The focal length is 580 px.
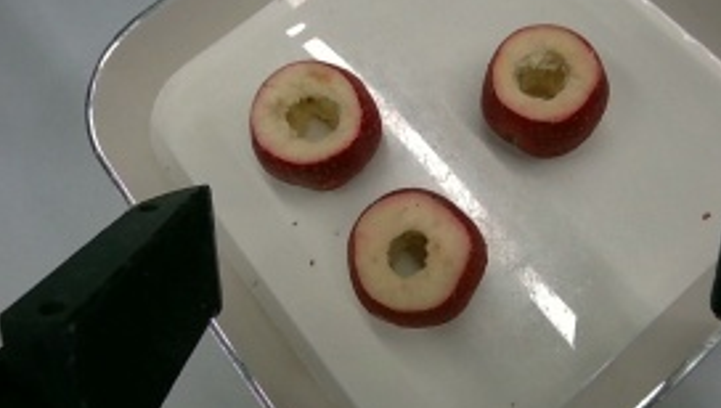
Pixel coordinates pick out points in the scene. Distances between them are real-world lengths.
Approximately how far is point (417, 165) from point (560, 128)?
3.8 cm

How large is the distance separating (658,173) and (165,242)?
4.64 inches

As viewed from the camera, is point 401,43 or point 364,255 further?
point 401,43

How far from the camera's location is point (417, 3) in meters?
0.163

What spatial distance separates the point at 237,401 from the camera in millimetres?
143

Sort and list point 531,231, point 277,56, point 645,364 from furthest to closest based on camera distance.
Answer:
point 277,56 > point 531,231 > point 645,364

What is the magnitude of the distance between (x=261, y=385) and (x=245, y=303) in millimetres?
25

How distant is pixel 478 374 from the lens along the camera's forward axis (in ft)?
0.438

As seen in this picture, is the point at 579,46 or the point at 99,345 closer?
the point at 99,345

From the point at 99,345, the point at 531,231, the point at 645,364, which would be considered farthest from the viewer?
the point at 531,231

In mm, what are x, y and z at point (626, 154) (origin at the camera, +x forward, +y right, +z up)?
(141, 68, 12)

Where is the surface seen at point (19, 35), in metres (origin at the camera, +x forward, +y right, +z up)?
(0.183, -0.104, 0.052)

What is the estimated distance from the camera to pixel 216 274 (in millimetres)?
94

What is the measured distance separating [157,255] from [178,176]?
0.086 meters

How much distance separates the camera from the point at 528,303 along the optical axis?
13.6cm

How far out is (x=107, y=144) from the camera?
0.149 m

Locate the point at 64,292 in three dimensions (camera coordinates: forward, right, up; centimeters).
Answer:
(6.5, -3.1, -0.9)

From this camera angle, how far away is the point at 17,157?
0.171 meters

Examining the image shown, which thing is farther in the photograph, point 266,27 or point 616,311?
point 266,27

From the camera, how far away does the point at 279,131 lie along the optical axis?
138 mm

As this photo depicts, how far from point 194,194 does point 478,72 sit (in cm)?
9.4

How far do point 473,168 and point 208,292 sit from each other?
8.0 centimetres

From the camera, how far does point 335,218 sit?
5.86 inches
